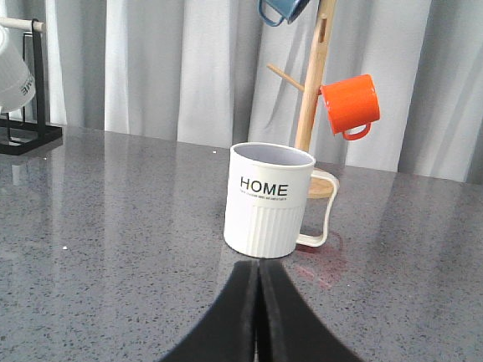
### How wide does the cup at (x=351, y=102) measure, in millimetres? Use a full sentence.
The width across the cup at (x=351, y=102) works out to 67 mm.

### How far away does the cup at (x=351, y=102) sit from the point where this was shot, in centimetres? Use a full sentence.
The estimated depth of the cup at (x=351, y=102) from the camera is 55.2 cm.

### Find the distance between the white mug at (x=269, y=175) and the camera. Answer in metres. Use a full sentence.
The white mug at (x=269, y=175) appears at a camera distance of 0.364 m.

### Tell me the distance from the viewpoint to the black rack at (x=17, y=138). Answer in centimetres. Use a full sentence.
In this image, the depth of the black rack at (x=17, y=138) is roughly 62.2 cm.

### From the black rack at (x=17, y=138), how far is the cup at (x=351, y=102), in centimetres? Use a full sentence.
The black rack at (x=17, y=138) and the cup at (x=351, y=102) are 49.2 cm apart.

